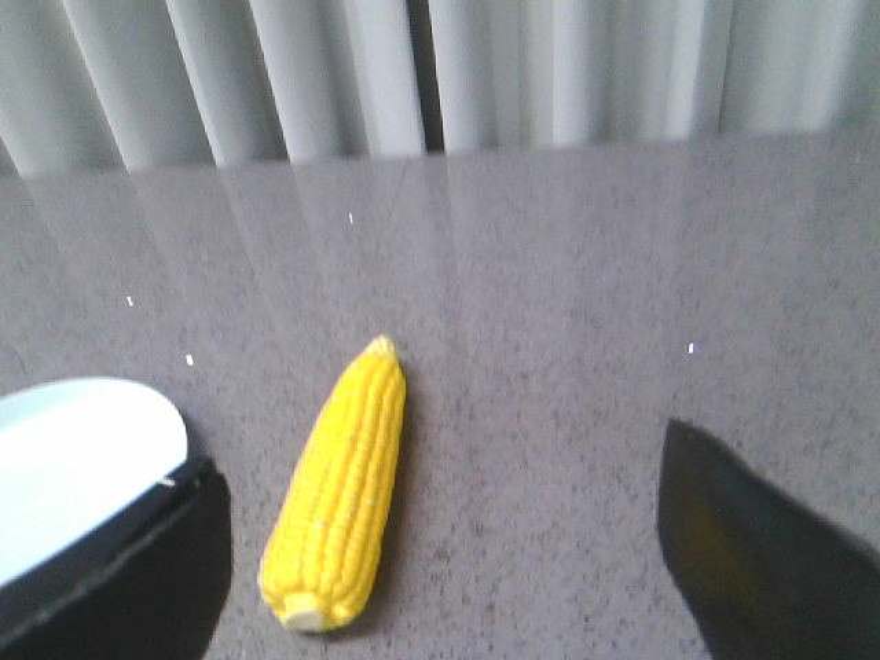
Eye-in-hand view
Compute the lateral displacement of the corn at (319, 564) from the center of the fingertips.
A: right 5.2 cm
B: left 5.2 cm
B
Suppose you drive the end effector forward by 7 cm. Would you still come up short of the corn?
A: Yes
B: No
A
